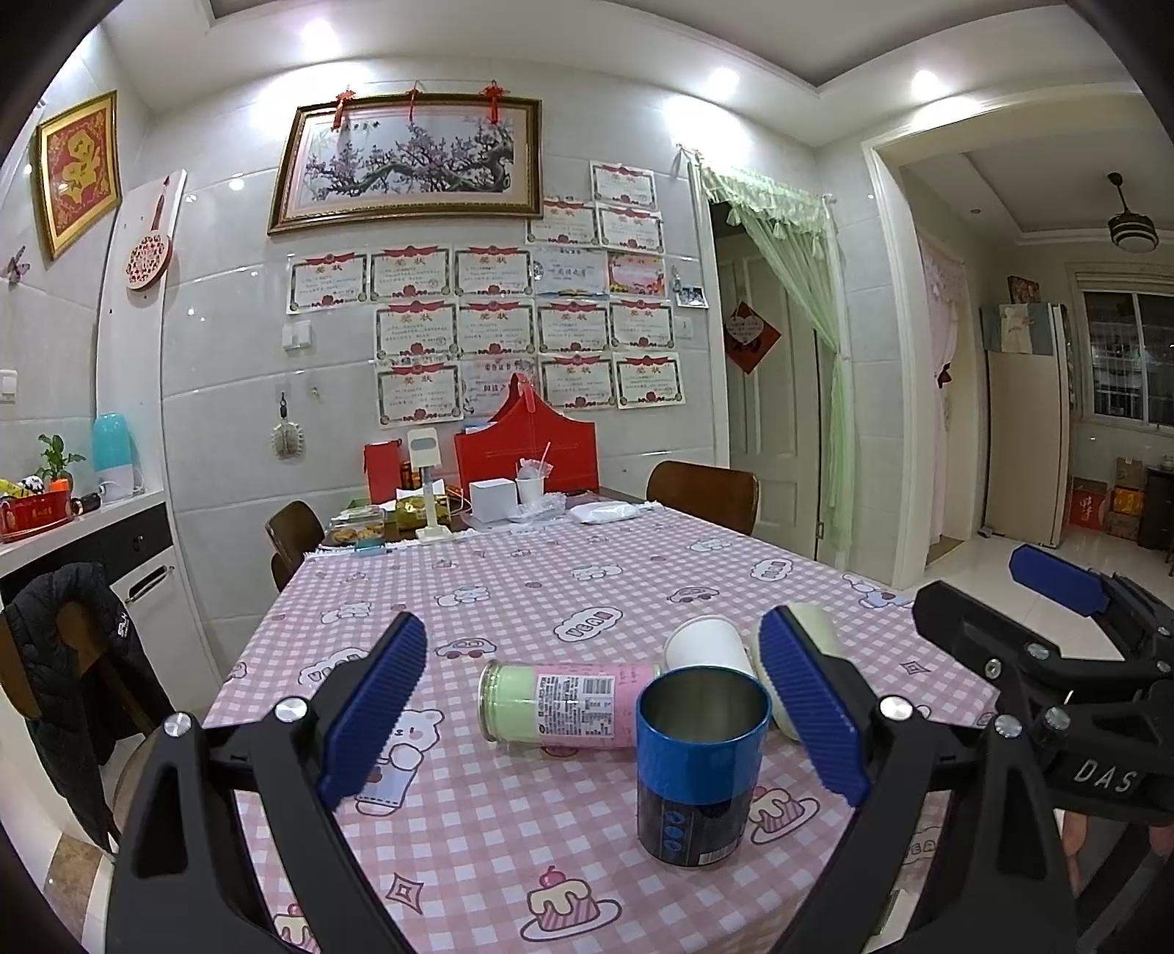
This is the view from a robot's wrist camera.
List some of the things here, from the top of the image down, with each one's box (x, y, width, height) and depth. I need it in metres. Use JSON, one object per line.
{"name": "framed blossom painting", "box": [269, 93, 273, 141], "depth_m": 1.161}
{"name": "red gift box", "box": [454, 374, 145, 120], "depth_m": 1.256}
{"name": "red gift box", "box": [364, 439, 37, 66], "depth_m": 1.174}
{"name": "brown chair", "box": [646, 461, 113, 74], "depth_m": 1.035}
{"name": "white cup", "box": [516, 476, 28, 29], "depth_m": 1.108}
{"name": "small white box", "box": [470, 478, 48, 45], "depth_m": 1.065}
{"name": "brown chair", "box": [266, 500, 59, 90], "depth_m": 0.898}
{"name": "white cup", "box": [664, 615, 93, 65], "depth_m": 0.343}
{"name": "pink and green can", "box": [478, 660, 182, 89], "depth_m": 0.285}
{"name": "blue metal can", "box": [636, 666, 135, 201], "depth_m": 0.222}

